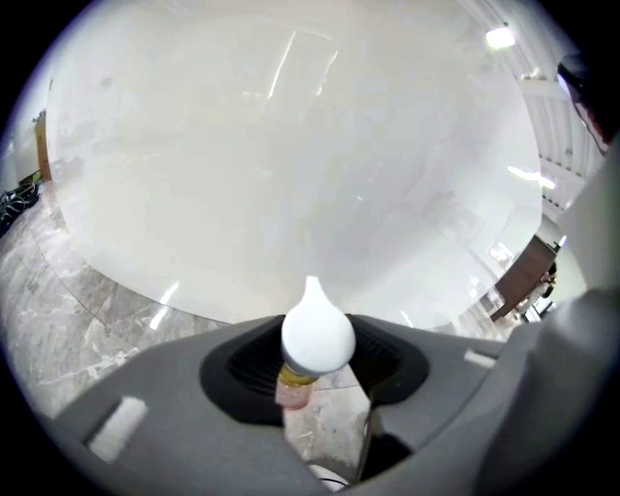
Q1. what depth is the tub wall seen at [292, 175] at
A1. 62.2 centimeters

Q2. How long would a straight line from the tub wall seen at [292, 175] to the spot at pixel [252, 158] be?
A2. 19.3 centimeters

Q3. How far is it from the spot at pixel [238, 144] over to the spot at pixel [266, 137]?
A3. 12.8 centimeters

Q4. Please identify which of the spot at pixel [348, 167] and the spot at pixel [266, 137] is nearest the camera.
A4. The spot at pixel [266, 137]

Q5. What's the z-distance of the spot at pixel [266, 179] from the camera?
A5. 59.5 centimeters

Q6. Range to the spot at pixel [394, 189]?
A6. 64.0 centimeters

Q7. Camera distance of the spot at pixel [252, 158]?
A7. 55.3 centimeters

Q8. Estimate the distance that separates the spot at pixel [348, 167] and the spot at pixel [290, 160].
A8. 27.2 centimeters

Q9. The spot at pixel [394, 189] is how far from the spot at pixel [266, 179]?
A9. 60.6 centimeters

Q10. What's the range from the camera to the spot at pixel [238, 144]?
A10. 52.1 centimeters

